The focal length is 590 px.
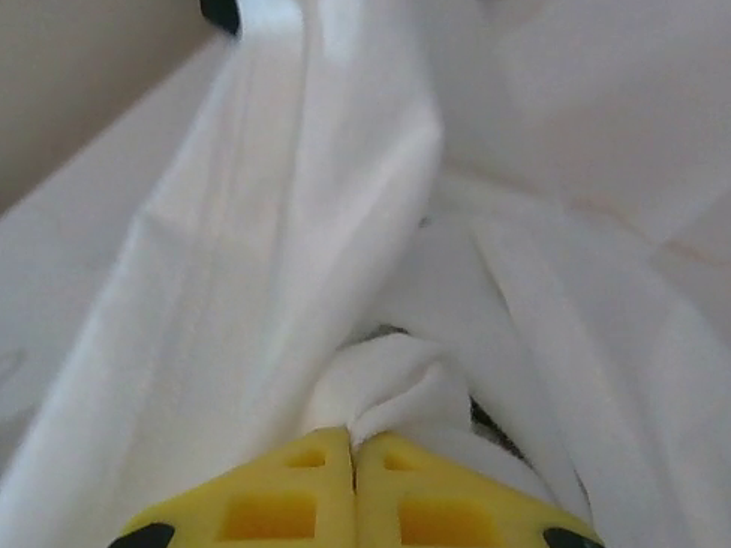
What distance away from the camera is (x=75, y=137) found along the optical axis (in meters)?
0.619

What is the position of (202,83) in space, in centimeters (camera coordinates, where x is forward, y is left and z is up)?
(53.3, 15.1, 17.7)

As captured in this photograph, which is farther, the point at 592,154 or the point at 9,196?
the point at 9,196

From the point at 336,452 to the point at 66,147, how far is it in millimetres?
647

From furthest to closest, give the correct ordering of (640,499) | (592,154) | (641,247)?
1. (592,154)
2. (641,247)
3. (640,499)

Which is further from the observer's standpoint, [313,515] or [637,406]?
[637,406]

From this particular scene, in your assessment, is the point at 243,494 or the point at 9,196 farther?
the point at 9,196

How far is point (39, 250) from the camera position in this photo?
1.679 feet

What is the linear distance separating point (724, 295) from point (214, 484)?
276mm

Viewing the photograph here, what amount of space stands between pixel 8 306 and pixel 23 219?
3.87 inches

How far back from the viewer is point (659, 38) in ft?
1.178

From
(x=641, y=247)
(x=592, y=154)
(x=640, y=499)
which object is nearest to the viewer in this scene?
(x=640, y=499)

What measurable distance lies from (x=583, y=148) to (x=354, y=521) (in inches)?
12.68

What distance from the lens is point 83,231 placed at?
19.63 inches

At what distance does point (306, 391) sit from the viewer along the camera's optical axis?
10.6 cm

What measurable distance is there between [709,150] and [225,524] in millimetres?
329

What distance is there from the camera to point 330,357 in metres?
0.109

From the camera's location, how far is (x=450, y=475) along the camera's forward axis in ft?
0.251

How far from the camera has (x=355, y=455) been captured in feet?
0.270

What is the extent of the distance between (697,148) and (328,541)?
326mm

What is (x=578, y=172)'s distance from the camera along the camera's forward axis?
33.7 centimetres

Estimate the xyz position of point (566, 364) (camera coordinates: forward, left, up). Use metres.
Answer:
(0.222, -0.075, -0.034)

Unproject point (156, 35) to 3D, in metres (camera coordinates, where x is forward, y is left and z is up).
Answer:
(0.601, 0.220, 0.251)
